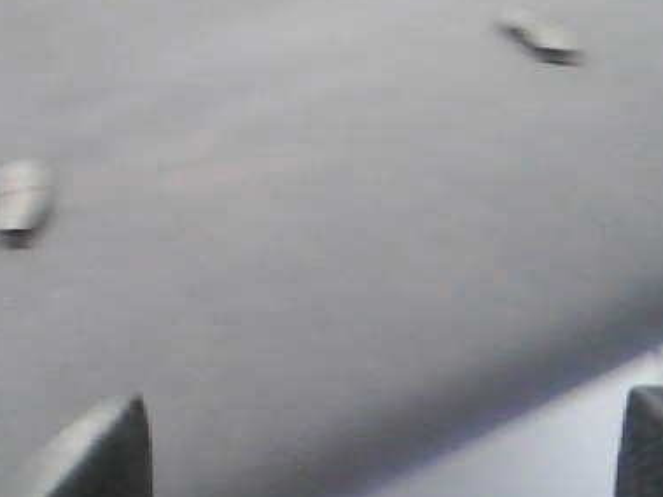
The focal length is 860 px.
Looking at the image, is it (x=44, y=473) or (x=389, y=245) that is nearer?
(x=44, y=473)

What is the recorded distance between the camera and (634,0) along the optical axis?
0.856 m

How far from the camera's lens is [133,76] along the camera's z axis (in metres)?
0.865

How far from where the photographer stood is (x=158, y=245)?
0.649 meters

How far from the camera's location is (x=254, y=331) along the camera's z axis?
0.566m

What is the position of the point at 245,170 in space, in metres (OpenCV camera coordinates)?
(-0.070, -0.064, 0.711)

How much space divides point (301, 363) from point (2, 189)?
318mm

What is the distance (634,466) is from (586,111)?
2.078 feet

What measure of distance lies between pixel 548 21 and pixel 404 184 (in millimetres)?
297

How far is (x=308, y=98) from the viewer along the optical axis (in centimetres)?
78.8

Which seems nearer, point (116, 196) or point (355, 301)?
point (355, 301)

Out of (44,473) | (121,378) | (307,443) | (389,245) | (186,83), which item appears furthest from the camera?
(186,83)

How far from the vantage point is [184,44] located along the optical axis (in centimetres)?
90.8

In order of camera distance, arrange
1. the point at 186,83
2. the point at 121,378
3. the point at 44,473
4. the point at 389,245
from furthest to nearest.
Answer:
the point at 186,83 > the point at 389,245 > the point at 121,378 > the point at 44,473

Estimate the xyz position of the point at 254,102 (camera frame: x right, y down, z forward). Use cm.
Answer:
(-7.0, -13.4, 79.6)

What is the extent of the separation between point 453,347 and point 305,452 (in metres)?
0.113

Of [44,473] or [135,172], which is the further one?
[135,172]

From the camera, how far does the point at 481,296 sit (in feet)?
1.846

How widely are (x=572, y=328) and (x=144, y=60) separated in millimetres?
544

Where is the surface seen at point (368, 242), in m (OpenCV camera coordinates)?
(0.027, -0.004, 0.620)

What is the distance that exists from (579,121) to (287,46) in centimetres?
31.9

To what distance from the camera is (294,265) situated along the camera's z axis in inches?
24.03

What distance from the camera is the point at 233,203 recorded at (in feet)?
2.219
